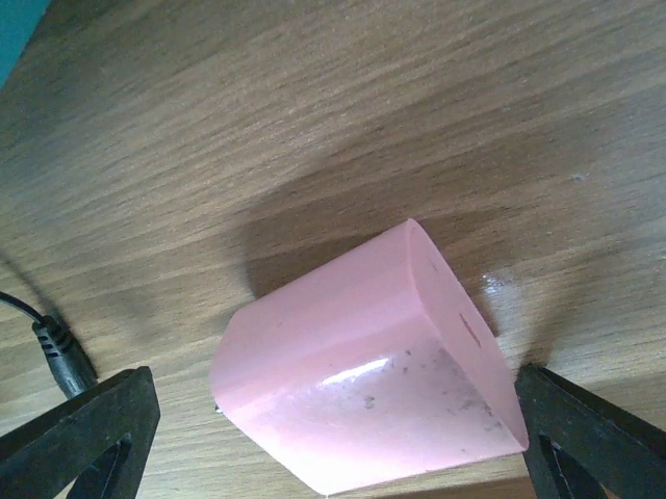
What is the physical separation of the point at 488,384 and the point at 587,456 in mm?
23

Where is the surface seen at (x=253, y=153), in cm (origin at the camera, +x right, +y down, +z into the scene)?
(-1.4, -1.7, 7.2)

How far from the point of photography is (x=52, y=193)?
0.083 meters

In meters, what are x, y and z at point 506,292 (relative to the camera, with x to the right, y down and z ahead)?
(0.035, 0.008, 0.082)

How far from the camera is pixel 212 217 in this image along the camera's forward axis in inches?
3.19

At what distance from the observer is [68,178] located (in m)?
0.080

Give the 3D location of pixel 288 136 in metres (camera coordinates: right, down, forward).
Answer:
(-0.008, -0.020, 0.070)

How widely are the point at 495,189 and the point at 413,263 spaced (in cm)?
2.2

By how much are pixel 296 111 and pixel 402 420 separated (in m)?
0.054

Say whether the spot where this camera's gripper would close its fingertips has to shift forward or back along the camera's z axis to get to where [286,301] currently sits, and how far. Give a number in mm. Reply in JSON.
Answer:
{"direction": "back", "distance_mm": 21}

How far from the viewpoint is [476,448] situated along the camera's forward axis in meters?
0.070

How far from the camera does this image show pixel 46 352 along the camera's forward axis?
0.331ft

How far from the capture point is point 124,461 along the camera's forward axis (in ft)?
0.265

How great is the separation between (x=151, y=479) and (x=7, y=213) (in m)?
0.108

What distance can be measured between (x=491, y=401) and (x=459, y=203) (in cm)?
3.4

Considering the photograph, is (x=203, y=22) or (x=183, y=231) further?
(x=183, y=231)

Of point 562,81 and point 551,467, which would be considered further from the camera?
point 551,467

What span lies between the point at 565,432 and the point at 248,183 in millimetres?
76

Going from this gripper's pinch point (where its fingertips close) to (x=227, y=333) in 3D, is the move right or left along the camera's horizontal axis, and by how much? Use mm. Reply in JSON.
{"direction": "left", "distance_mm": 21}

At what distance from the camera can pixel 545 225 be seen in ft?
0.240

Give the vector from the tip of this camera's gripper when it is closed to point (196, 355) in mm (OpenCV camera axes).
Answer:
(-36, -6, 9)

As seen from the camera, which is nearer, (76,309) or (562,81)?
(562,81)

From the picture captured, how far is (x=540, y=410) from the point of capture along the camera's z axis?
0.084 metres

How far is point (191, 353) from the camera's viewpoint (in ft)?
0.342

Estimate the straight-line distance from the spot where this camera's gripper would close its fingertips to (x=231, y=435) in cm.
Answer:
4.7
